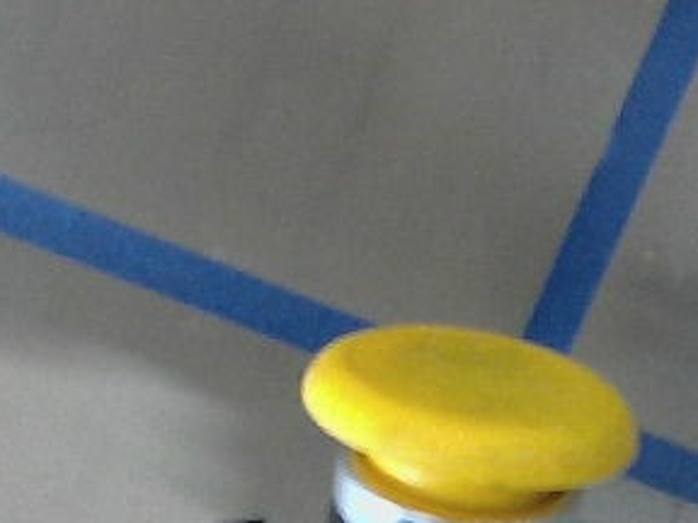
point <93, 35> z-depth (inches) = 8.0
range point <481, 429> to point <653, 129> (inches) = 3.8
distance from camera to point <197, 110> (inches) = 8.1
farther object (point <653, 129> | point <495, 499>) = point <653, 129>
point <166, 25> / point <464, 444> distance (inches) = 4.2
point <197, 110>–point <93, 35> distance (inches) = 0.9
